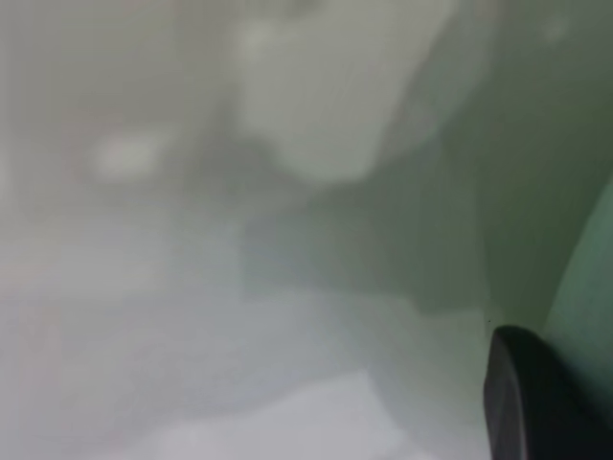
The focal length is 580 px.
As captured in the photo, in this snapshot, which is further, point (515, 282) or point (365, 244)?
point (515, 282)

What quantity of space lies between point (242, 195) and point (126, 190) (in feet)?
0.085

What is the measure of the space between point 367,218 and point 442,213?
0.023 metres

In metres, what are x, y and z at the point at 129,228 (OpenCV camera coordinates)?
(-0.041, -0.002, 0.132)

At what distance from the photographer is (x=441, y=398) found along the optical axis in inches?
7.32

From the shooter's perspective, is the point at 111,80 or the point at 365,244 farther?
the point at 365,244

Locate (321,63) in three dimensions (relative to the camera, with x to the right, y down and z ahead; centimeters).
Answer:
(0.2, -3.9, 13.4)

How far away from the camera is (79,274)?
0.431 ft

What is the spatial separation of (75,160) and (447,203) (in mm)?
95

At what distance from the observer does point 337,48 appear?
0.439 ft

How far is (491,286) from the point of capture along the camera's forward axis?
0.583 feet

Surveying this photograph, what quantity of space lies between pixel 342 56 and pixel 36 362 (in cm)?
9.9

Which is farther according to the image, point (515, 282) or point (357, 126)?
point (515, 282)

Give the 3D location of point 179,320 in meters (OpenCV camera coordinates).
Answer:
(-0.033, 0.021, 0.144)

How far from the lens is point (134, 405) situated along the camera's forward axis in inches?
5.81

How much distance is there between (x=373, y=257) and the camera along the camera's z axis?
0.159m

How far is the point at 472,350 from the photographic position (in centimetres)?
18.3

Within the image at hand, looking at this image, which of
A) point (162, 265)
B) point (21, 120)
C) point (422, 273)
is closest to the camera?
point (21, 120)

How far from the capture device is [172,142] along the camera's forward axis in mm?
130

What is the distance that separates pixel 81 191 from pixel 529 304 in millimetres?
135

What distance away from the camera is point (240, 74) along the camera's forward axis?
0.421ft

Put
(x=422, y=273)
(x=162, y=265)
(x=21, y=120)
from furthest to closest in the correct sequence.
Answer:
(x=422, y=273) > (x=162, y=265) > (x=21, y=120)

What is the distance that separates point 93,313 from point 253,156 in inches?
2.03
